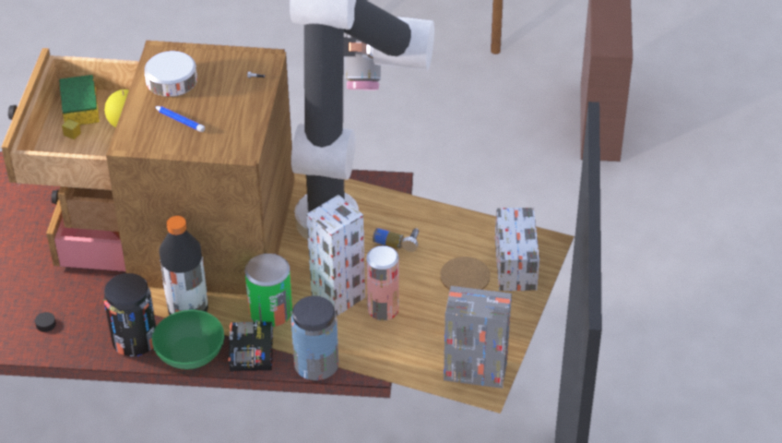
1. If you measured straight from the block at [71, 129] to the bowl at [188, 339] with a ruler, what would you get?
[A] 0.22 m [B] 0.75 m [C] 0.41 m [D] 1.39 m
[C] 0.41 m
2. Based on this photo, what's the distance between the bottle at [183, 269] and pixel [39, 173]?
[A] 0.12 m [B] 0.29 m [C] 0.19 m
[B] 0.29 m
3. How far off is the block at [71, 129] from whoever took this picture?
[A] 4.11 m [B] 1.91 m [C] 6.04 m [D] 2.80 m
[D] 2.80 m
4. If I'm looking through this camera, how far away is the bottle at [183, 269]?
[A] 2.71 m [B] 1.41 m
[A] 2.71 m
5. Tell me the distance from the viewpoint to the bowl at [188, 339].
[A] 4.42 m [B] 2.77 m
[B] 2.77 m
